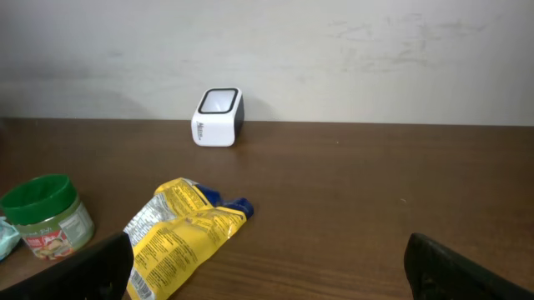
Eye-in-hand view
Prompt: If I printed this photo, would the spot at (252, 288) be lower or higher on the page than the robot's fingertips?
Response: The spot at (252, 288) is lower in the photo.

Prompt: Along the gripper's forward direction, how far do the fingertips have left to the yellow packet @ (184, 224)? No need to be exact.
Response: I'd say 0.18 meters.

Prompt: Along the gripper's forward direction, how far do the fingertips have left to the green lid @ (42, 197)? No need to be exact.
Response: I'd say 0.18 meters.

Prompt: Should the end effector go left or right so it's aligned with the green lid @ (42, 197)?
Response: It's left for the green lid @ (42, 197).

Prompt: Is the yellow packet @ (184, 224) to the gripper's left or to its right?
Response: Left, judging by the image.

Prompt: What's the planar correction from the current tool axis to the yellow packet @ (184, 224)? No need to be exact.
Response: The gripper should go 0.10 meters to the left and 0.14 meters down.

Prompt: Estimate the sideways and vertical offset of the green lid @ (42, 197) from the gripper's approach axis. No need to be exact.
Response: The sideways and vertical offset from the gripper's axis to the green lid @ (42, 197) is 0.25 meters to the left and 0.11 meters down.

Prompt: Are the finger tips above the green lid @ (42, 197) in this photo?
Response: No.

